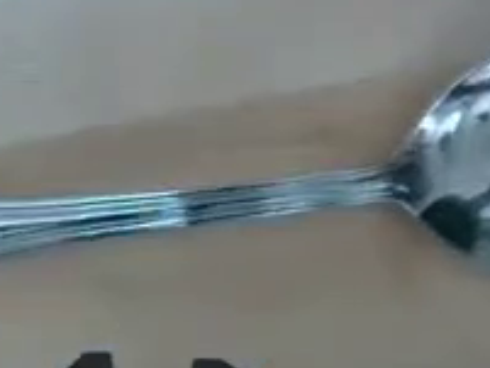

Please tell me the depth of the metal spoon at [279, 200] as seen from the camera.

5.3 inches

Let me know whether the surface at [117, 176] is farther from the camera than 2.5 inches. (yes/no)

yes

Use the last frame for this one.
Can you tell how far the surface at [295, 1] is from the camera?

5.2 inches

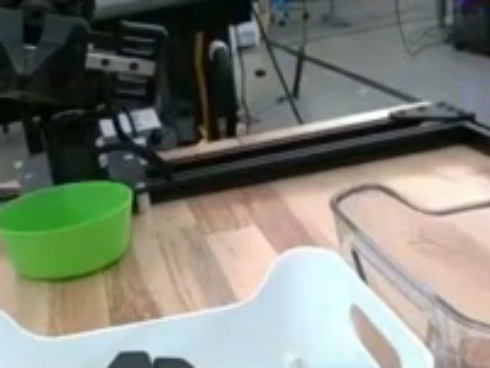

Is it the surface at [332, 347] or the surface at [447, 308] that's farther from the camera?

the surface at [332, 347]

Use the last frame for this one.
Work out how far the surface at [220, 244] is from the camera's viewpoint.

25.3 inches

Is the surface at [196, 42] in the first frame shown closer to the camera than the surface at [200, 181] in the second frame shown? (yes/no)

yes

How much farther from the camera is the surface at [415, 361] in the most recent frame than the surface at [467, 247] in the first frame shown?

6.6 inches

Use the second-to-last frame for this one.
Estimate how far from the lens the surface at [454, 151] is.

5.3 inches

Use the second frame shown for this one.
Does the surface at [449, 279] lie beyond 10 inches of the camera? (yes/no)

yes

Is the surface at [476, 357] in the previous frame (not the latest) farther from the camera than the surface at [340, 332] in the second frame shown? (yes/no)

no

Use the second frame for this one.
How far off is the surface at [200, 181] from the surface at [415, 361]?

19.1 inches

